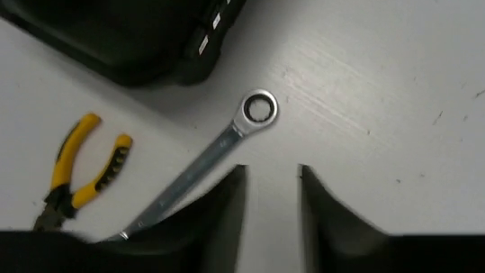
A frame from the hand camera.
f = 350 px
Moving forward 70 mm, would the gripper's fingertips stop short of the small wrench at (245, 124)? Yes or no?
yes
Give the sideways direction in the photo in which the small wrench at (245, 124) must be moved to align with the gripper.
right
